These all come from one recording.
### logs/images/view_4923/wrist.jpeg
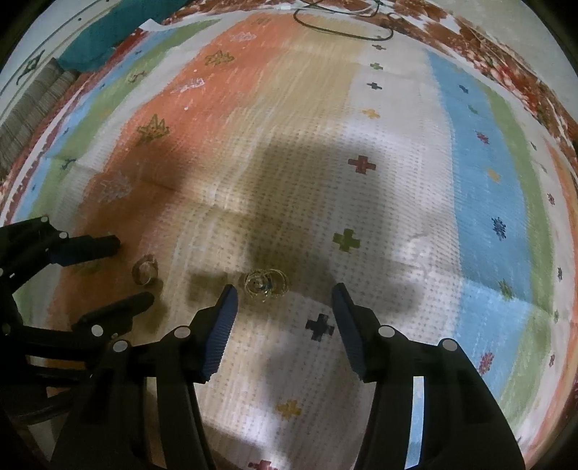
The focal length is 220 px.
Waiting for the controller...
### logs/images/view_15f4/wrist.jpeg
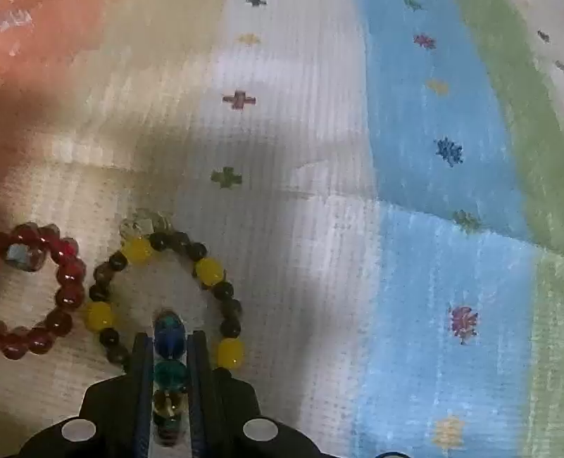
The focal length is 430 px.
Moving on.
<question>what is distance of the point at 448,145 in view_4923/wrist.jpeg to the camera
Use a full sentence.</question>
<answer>The picture puts the point at 448,145 in view_4923/wrist.jpeg at a depth of 15.4 cm.</answer>
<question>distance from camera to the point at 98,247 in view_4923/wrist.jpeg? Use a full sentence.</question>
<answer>Measured from the camera, the point at 98,247 in view_4923/wrist.jpeg is 11.5 cm away.</answer>
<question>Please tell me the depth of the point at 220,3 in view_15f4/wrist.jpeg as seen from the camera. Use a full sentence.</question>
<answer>The point at 220,3 in view_15f4/wrist.jpeg is at a depth of 30.1 cm.</answer>
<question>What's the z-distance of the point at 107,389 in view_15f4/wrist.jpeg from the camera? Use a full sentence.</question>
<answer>The camera sees the point at 107,389 in view_15f4/wrist.jpeg at a depth of 8.9 cm.</answer>
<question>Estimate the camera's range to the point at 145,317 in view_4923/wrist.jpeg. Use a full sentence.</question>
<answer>The camera sees the point at 145,317 in view_4923/wrist.jpeg at a depth of 12.0 cm.</answer>
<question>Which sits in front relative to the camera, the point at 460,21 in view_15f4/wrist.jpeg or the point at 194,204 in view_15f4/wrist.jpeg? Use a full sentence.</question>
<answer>Between the point at 194,204 in view_15f4/wrist.jpeg and the point at 460,21 in view_15f4/wrist.jpeg, the nearer to the camera turns out to be the point at 194,204 in view_15f4/wrist.jpeg.</answer>
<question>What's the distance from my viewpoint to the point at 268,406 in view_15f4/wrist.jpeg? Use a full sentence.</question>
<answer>The point at 268,406 in view_15f4/wrist.jpeg lies at roughly 18.4 cm from the camera.</answer>
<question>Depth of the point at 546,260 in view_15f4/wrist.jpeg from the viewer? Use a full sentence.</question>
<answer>The estimated depth of the point at 546,260 in view_15f4/wrist.jpeg from the camera is 25.3 cm.</answer>
